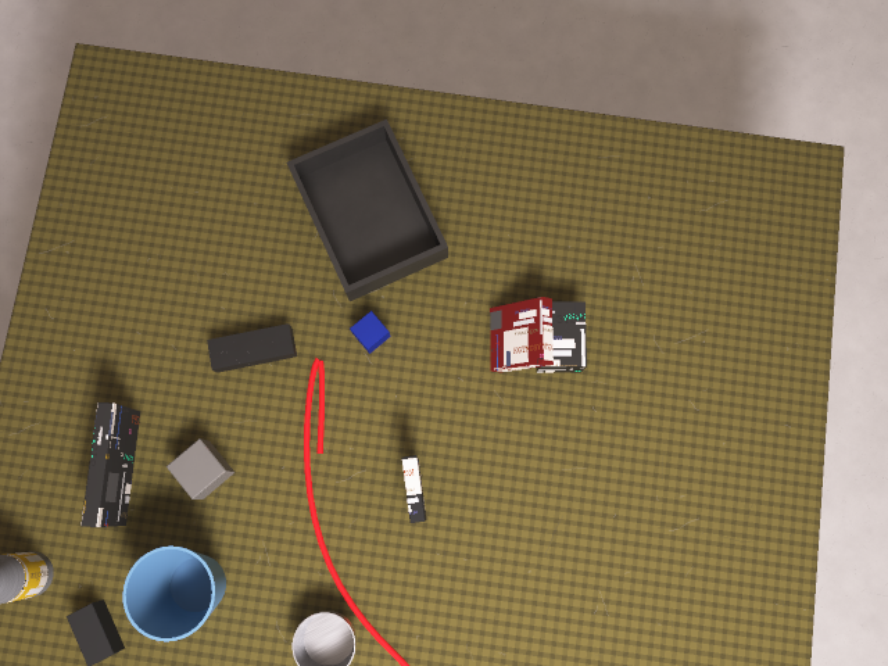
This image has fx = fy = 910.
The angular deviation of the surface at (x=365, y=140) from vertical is 2°.
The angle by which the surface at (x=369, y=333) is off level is 1°.
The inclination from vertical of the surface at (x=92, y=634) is 90°.
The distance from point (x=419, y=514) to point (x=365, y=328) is 220 millimetres.
